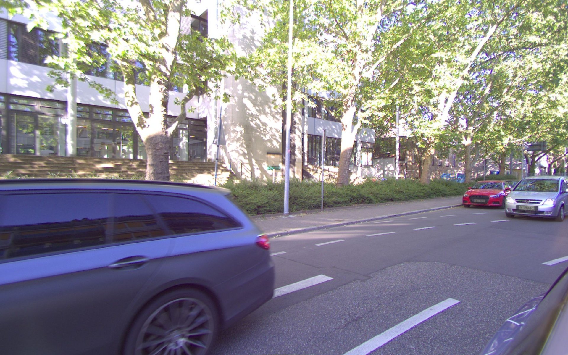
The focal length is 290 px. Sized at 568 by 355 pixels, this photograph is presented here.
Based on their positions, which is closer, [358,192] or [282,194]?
[282,194]

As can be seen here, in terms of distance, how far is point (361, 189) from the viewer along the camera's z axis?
46.9 feet

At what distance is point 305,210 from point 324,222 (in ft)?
6.59

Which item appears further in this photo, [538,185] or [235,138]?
[235,138]

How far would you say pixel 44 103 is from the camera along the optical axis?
20.1m

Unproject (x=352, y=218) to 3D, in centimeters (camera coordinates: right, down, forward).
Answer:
(256, 152, 1039)

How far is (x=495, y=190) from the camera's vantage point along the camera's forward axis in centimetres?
1479

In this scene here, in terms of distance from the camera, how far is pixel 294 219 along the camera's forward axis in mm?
9801

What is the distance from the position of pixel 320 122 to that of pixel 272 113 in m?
11.3

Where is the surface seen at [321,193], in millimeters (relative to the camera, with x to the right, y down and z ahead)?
(1728, 802, 12346)

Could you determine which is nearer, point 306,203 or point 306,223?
point 306,223

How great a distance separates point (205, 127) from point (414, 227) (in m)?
17.8

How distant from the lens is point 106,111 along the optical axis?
22602mm

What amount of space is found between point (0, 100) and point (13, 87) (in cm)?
278

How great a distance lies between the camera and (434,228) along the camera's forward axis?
858cm

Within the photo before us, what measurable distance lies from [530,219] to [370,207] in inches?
223

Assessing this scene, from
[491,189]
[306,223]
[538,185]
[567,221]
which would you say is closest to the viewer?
[306,223]

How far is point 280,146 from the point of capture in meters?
21.0

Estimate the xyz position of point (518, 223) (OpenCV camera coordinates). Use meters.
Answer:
(7.80, 1.55, 9.63)

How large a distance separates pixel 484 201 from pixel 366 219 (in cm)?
841

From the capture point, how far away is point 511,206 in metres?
11.2

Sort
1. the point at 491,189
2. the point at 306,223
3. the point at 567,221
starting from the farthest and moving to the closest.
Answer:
1. the point at 491,189
2. the point at 567,221
3. the point at 306,223

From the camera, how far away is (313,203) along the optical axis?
462 inches
